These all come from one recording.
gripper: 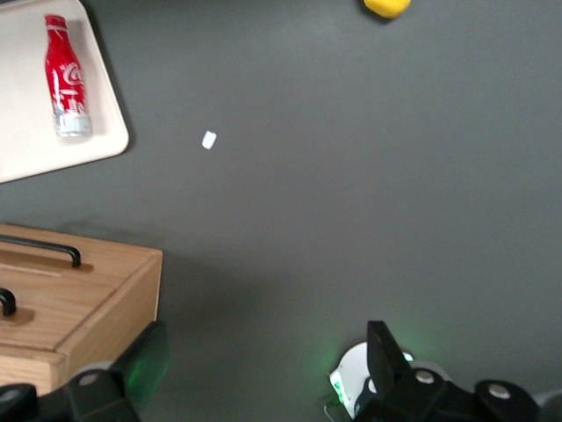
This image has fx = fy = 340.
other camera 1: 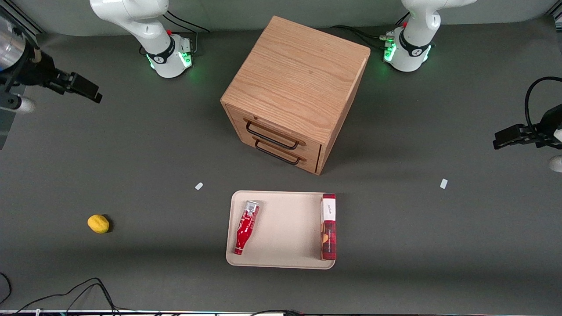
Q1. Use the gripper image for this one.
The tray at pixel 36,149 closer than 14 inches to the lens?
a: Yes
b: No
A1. b: No

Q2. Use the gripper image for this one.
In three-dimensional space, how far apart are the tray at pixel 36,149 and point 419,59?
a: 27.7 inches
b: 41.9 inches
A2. a: 27.7 inches

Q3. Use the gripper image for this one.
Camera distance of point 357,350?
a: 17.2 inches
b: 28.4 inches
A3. b: 28.4 inches

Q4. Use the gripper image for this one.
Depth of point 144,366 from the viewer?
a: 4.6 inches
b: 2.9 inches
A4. a: 4.6 inches

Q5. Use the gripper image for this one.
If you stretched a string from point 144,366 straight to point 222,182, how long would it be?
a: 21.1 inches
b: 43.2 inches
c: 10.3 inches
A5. a: 21.1 inches

